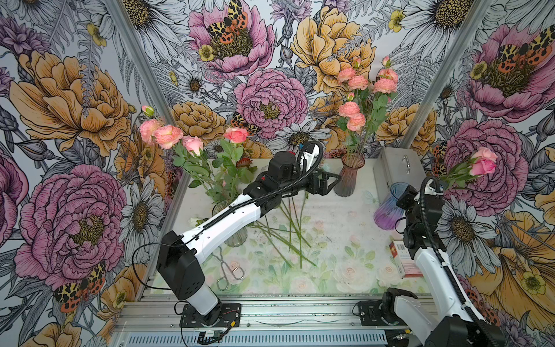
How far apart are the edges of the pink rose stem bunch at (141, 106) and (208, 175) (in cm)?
26.1
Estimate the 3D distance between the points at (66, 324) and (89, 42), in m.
0.78
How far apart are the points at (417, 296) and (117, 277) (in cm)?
96.7
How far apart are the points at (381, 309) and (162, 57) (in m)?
1.23
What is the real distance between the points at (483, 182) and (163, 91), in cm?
128.4
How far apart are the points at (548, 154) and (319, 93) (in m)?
0.74
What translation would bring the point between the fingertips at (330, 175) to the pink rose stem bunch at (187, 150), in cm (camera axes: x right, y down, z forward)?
-44.3, -7.5, -3.6
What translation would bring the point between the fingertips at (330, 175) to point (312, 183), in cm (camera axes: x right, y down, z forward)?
-6.8, 2.4, -8.2
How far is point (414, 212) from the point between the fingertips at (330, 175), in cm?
25.9
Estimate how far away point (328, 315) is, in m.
0.77
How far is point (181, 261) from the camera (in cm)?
41.8
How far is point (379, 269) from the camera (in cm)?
85.8
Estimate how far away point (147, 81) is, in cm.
89.2
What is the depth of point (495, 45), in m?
0.69
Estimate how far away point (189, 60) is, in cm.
87.0
